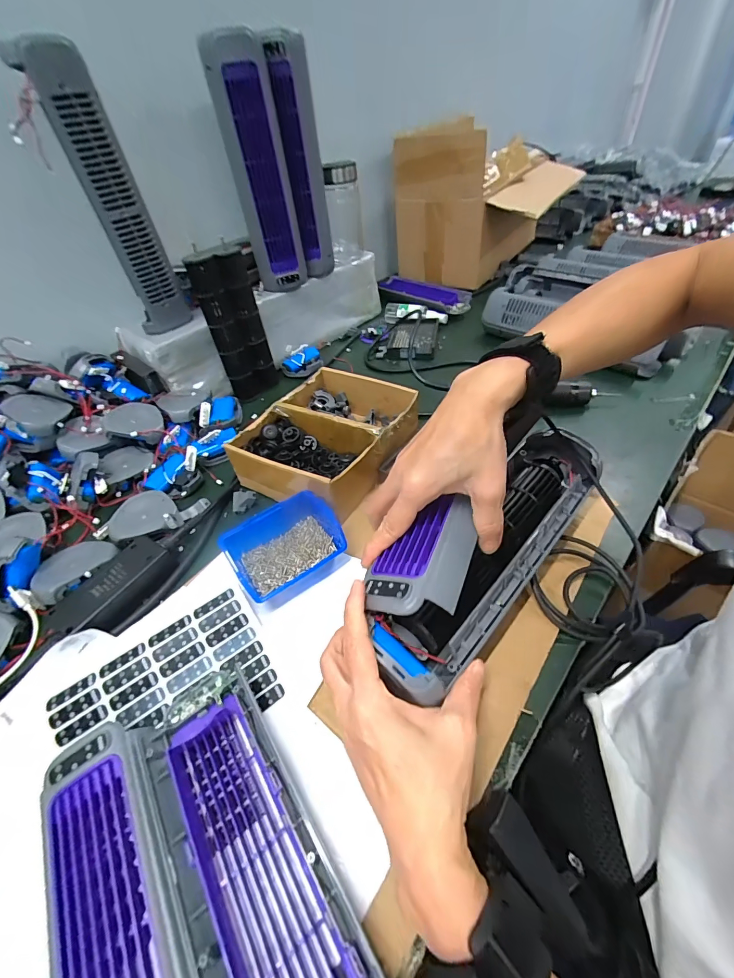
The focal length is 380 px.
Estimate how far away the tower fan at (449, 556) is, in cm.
33.2
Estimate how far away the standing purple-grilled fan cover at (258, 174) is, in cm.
60.7
